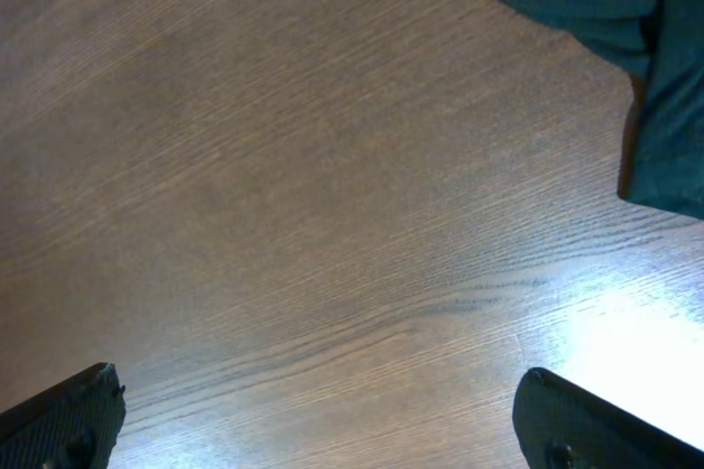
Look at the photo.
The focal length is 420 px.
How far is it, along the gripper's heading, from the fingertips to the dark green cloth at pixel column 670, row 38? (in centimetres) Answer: Roughly 19.6 cm.
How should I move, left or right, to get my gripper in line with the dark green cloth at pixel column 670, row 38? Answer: Right, that's it.
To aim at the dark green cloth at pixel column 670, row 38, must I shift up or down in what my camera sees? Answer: Direction: up.
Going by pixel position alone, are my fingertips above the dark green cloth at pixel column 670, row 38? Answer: No.
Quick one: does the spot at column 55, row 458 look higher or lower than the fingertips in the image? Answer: The spot at column 55, row 458 is lower in the image.
